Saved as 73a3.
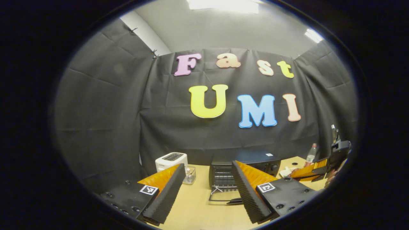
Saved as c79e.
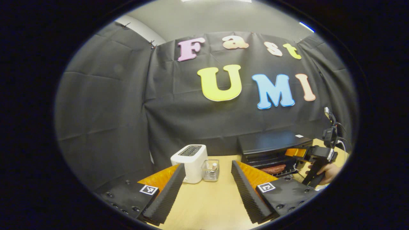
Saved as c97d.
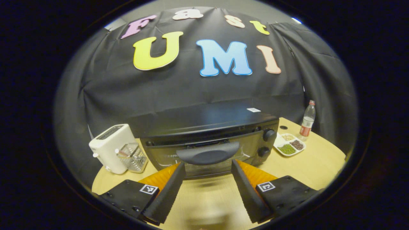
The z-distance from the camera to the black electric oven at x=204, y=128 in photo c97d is 8.5 inches.
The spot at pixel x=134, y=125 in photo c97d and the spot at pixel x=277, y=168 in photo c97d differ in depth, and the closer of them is the spot at pixel x=277, y=168 in photo c97d.
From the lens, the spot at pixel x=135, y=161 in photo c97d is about 11.3 inches away.
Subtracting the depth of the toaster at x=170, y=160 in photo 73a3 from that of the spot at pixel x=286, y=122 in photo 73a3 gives 8.8 inches.
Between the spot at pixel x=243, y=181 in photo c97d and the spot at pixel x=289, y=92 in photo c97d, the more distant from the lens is the spot at pixel x=289, y=92 in photo c97d.
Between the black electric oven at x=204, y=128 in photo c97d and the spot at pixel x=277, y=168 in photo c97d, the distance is 12.7 inches.
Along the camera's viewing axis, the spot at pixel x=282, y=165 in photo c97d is 10.0 inches out.
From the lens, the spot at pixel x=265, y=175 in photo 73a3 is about 3.4 inches away.
